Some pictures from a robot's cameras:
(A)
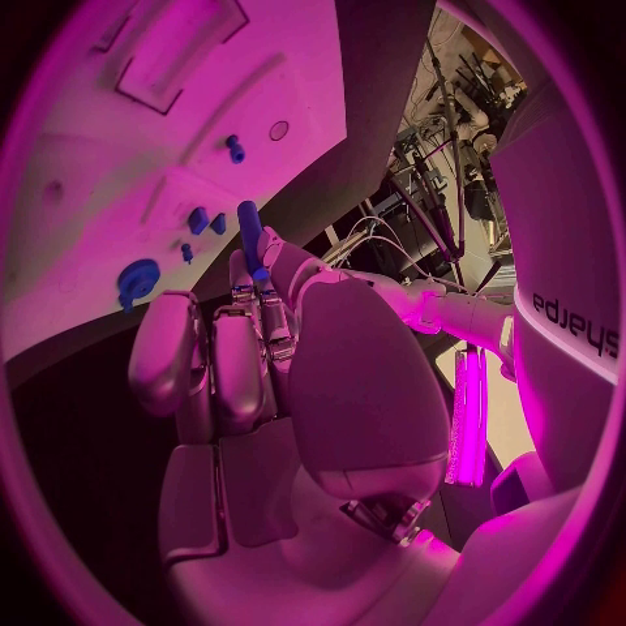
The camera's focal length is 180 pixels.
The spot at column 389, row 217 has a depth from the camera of 126.9 centimeters.
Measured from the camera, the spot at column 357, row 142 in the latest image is 24.3 centimeters away.
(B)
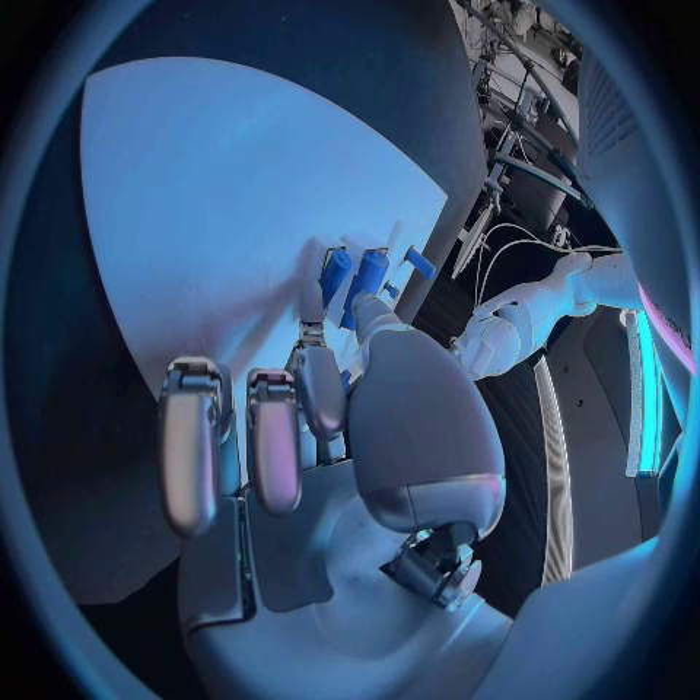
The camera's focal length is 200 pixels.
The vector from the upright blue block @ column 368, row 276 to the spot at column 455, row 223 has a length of 45.5 centimeters.
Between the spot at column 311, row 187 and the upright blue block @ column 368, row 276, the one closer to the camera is the spot at column 311, row 187.
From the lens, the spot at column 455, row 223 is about 43.1 centimeters away.
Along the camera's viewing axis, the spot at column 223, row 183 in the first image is 16.3 centimeters out.
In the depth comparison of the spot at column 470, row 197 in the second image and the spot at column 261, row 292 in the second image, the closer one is the spot at column 261, row 292 in the second image.
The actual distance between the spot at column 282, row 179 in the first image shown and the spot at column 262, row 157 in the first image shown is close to 7.0 centimeters.
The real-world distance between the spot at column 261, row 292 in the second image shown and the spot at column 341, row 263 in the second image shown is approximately 5.1 centimeters.
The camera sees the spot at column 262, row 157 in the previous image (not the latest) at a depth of 16.5 centimeters.
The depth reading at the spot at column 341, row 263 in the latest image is 11.8 centimeters.
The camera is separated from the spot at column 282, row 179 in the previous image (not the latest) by 23.1 centimeters.
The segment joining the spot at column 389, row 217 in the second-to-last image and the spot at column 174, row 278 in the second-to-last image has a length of 147.4 centimeters.
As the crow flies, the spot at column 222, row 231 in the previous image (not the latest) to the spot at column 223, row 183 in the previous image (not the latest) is 6.1 centimeters.
